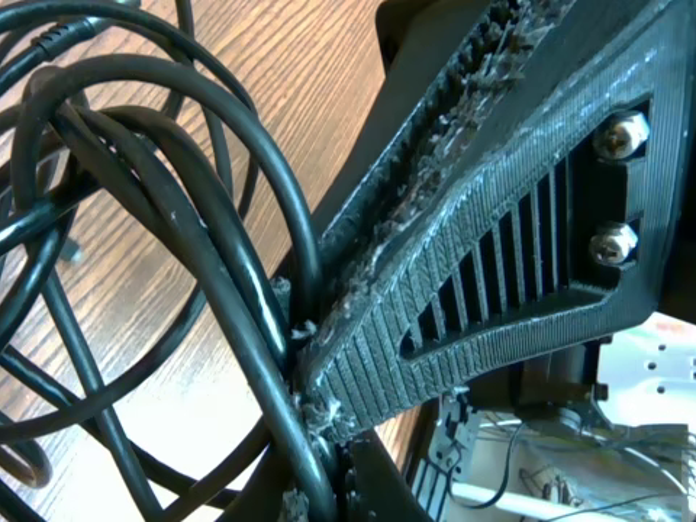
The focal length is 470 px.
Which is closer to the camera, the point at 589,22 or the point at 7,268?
the point at 589,22

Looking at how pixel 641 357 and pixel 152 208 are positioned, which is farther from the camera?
pixel 641 357

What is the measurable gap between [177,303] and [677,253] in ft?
0.973

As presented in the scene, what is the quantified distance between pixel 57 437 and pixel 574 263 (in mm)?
292

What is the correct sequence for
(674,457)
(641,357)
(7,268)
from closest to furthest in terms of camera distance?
(7,268) < (641,357) < (674,457)

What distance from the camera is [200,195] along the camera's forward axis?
7.7 centimetres

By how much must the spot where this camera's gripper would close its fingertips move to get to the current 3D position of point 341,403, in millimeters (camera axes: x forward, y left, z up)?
(-24, -3, 12)

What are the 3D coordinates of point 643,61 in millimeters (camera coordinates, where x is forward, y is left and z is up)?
(70, -44, 29)

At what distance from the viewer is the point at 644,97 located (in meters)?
0.074

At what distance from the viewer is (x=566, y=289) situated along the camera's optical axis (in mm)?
92

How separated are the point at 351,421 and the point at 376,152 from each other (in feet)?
0.140

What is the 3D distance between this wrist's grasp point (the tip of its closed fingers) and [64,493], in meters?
0.253

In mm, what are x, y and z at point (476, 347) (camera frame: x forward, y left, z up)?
(82, -22, -15)

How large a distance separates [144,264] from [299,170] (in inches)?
6.36

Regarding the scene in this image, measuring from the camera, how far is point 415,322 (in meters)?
0.075

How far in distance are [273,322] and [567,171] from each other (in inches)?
2.19

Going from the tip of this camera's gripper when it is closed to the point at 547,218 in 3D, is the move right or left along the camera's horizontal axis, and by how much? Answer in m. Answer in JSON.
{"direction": "right", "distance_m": 0.039}

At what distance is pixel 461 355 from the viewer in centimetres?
8.1

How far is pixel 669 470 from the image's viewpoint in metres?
1.221

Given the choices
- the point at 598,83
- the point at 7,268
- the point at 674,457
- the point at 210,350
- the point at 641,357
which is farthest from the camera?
the point at 674,457

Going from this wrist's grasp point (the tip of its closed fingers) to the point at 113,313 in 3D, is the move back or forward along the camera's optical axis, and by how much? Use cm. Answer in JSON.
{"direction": "forward", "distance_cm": 20.0}

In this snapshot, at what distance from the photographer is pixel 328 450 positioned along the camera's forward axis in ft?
0.230

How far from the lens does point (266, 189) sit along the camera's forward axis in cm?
38.8

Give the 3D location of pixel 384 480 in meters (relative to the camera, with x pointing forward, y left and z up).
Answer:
(0.064, -0.005, -0.030)

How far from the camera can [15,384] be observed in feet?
0.835

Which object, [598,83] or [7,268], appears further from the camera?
[7,268]
